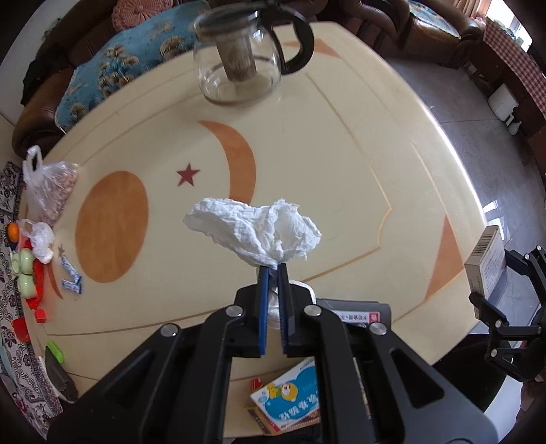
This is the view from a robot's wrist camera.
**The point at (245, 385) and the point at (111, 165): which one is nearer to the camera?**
the point at (245, 385)

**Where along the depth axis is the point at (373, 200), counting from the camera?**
252 mm

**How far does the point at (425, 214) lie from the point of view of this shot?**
242 mm

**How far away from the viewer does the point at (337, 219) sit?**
249 mm

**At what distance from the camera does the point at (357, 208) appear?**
251 mm

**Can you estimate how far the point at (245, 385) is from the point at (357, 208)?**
271 mm

